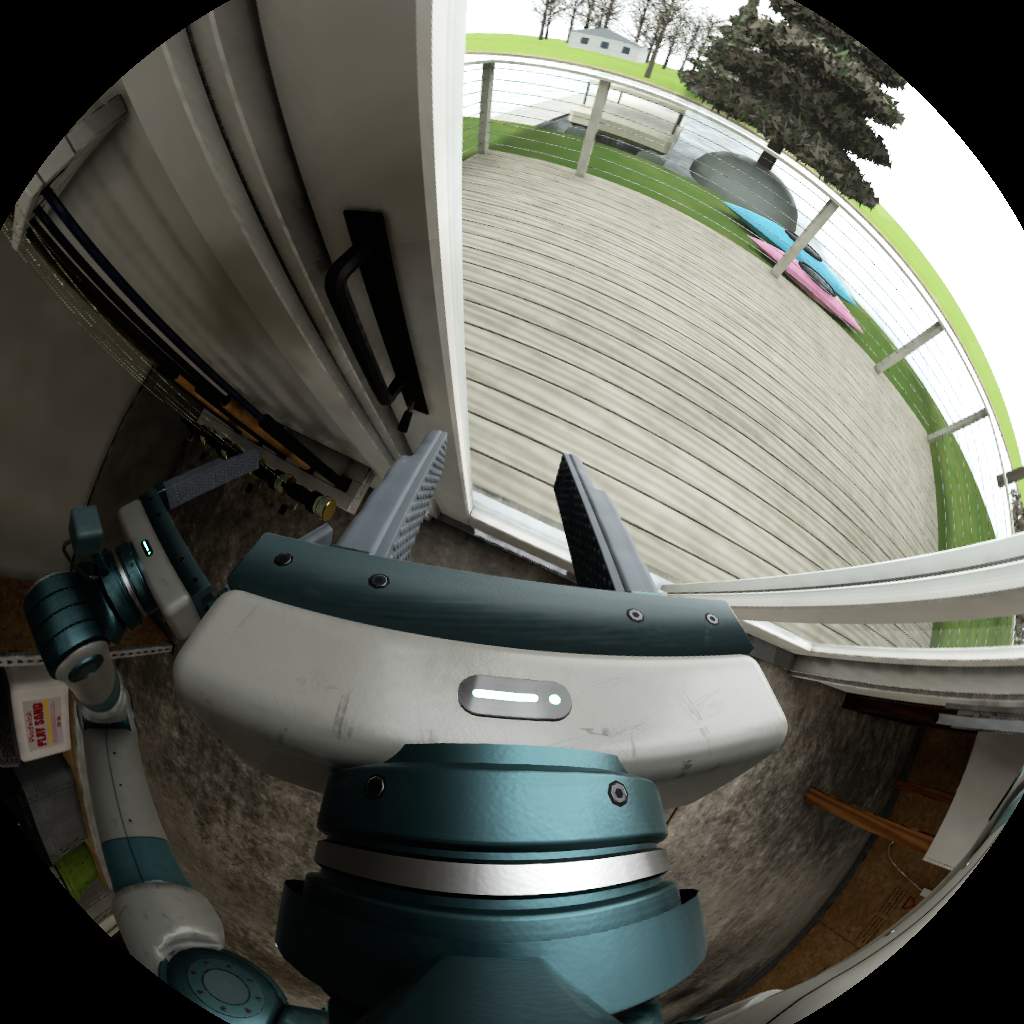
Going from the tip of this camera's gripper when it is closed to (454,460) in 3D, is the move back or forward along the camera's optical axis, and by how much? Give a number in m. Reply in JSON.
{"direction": "forward", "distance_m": 0.393}

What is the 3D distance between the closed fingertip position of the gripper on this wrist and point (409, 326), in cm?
18.0

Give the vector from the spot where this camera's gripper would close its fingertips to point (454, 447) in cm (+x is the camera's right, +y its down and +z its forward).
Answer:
(-8.4, -7.0, 33.2)

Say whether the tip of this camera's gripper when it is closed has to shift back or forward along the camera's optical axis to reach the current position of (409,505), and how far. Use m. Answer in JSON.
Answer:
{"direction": "back", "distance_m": 0.085}

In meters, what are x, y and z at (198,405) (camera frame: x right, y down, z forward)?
(-1.541, -0.524, 1.190)

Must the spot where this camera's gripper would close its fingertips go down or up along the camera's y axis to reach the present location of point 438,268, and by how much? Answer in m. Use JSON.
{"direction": "up", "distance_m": 0.143}

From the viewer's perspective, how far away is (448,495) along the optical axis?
894mm

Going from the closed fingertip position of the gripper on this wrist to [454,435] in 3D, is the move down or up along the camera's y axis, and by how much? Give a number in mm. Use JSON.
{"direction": "up", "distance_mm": 79}

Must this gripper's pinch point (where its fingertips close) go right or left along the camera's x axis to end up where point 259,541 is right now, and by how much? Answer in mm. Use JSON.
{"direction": "left", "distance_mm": 56}

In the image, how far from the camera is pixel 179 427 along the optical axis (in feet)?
3.676

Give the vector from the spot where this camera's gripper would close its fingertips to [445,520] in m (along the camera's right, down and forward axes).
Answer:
(-0.228, 0.060, 1.016)

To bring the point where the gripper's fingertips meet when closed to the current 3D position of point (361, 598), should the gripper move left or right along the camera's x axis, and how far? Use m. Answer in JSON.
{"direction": "left", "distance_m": 0.025}

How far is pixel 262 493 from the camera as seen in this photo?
1.197 m

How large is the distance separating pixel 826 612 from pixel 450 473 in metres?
0.783

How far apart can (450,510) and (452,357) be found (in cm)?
79.6

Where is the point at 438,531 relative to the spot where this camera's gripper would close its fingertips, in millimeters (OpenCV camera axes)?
(-256, 100, 1030)

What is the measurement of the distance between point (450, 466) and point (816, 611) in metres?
0.753

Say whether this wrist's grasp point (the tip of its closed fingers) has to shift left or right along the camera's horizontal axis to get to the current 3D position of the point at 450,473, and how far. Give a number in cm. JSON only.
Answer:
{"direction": "left", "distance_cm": 11.6}

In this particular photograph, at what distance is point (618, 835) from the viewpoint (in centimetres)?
2.9

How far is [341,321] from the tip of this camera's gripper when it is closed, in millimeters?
165
